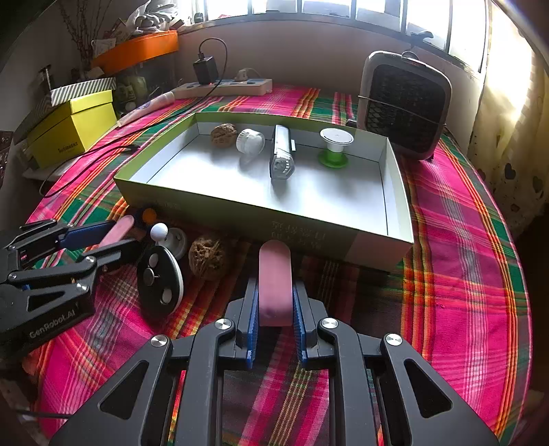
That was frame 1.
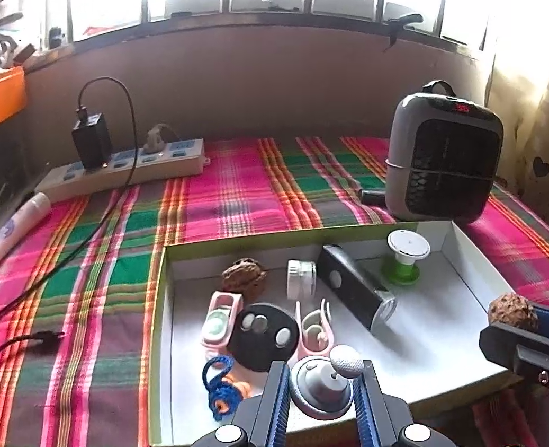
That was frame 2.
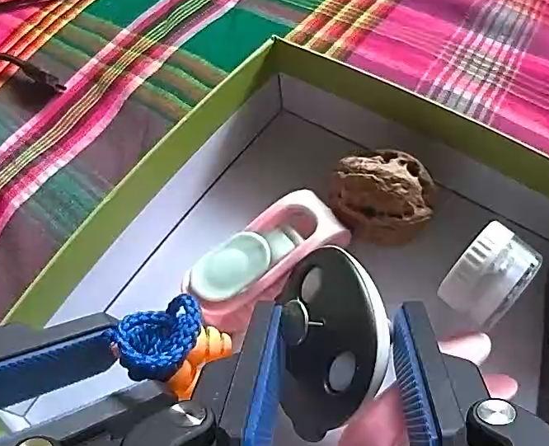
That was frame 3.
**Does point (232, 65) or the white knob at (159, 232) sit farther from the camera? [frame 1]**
Point (232, 65)

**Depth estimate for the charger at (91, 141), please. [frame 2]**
37.5 cm

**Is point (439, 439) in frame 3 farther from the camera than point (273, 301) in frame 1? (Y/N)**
N

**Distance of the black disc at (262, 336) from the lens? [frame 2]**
18.0 cm

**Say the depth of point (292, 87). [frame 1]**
43.1 cm

